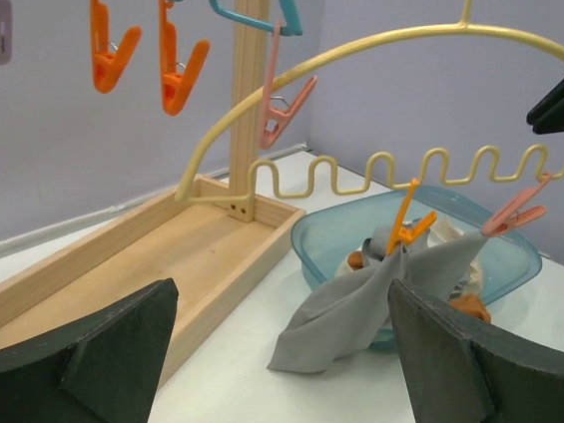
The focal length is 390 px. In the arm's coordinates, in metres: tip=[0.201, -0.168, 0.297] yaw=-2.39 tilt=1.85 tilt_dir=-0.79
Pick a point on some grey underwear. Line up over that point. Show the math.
Grey underwear: at (354, 302)
Going straight down, the gripper lands: below the picture
Error right in the picture ≈ 0.076 m
Error up in the picture ≈ 0.170 m
Picture right, in the arm's axes = (cos(yaw), sin(yaw)) = (cos(-2.39), sin(-2.39)) = (-0.731, -0.683)
Picture up, in the arm's axes = (-sin(yaw), cos(yaw)) = (0.683, -0.731)
Move = error right * picture right + error up * picture up = 0.076 * (-0.731, -0.683) + 0.170 * (0.683, -0.731) = (0.061, -0.176) m
Target = tip + move = (0.201, -0.168) + (0.061, -0.176) = (0.262, -0.344) m
Length of the move = sqrt(0.061^2 + (-0.176)^2) = 0.186 m
Lined up already (within 0.02 m)? 0.186 >= 0.02, so no
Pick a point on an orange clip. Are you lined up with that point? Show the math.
Orange clip: at (401, 238)
Going straight down, the gripper lands: below the picture
Error right in the picture ≈ 0.108 m
Error up in the picture ≈ 0.177 m
Picture right, in the arm's axes = (cos(yaw), sin(yaw)) = (cos(-2.39), sin(-2.39)) = (-0.731, -0.683)
Picture up, in the arm's axes = (-sin(yaw), cos(yaw)) = (0.683, -0.731)
Move = error right * picture right + error up * picture up = 0.108 * (-0.731, -0.683) + 0.177 * (0.683, -0.731) = (0.042, -0.203) m
Target = tip + move = (0.201, -0.168) + (0.042, -0.203) = (0.243, -0.371) m
Length of the move = sqrt(0.042^2 + (-0.203)^2) = 0.207 m
Lined up (within 0.02 m)? 0.207 >= 0.02, so no
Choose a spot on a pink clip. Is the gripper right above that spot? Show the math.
Pink clip: at (514, 212)
Going straight down, the gripper lands: below the picture
Error right in the picture ≈ 0.225 m
Error up in the picture ≈ 0.213 m
Picture right, in the arm's axes = (cos(yaw), sin(yaw)) = (cos(-2.39), sin(-2.39)) = (-0.731, -0.683)
Picture up, in the arm's axes = (-sin(yaw), cos(yaw)) = (0.683, -0.731)
Move = error right * picture right + error up * picture up = 0.225 * (-0.731, -0.683) + 0.213 * (0.683, -0.731) = (-0.019, -0.309) m
Target = tip + move = (0.201, -0.168) + (-0.019, -0.309) = (0.182, -0.477) m
Length of the move = sqrt((-0.019)^2 + (-0.309)^2) = 0.310 m
Lined up (within 0.02 m)? 0.310 >= 0.02, so no
